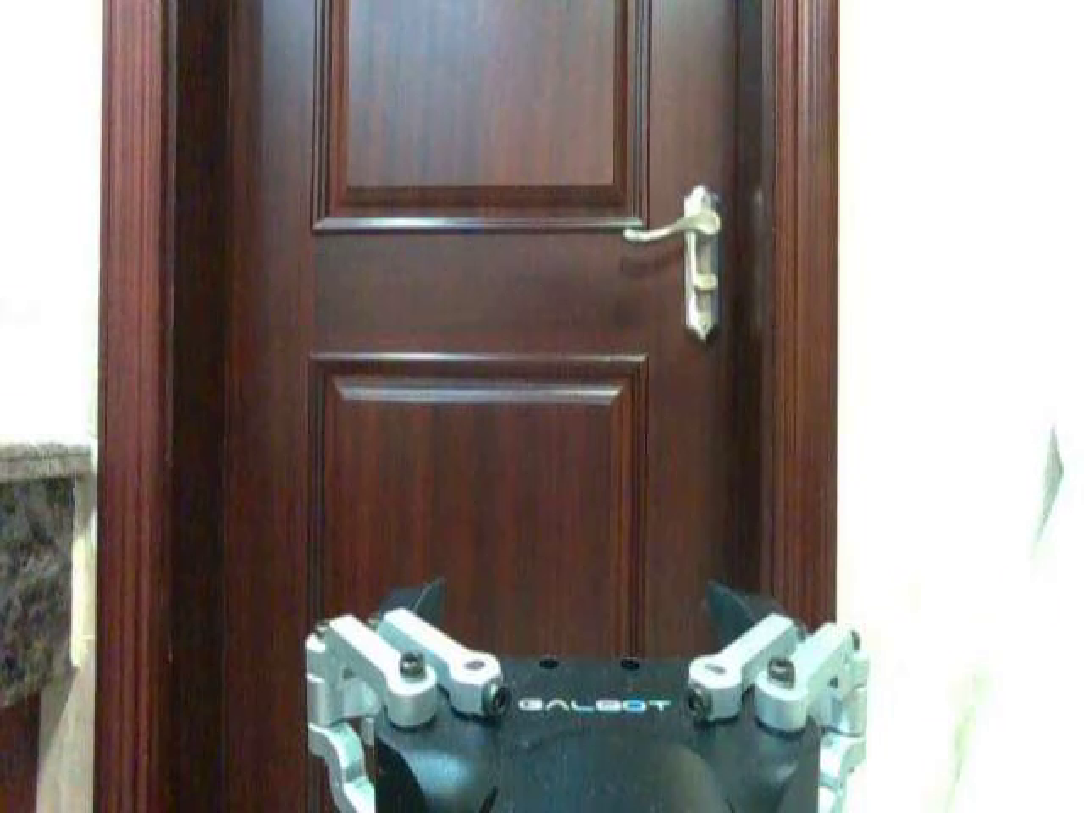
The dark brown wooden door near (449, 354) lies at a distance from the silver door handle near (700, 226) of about 35 centimeters.
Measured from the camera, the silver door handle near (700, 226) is 69 centimeters away.
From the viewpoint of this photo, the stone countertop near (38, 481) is 58 centimeters away.
